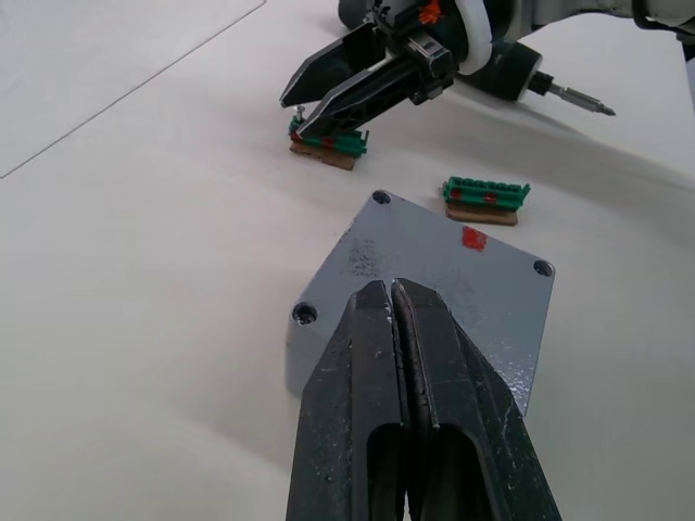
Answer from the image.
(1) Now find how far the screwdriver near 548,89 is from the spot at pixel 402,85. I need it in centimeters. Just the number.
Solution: 15.8
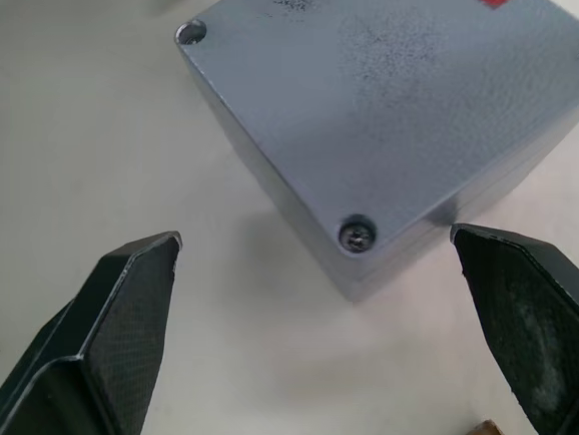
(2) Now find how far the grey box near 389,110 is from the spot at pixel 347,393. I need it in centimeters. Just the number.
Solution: 8.9
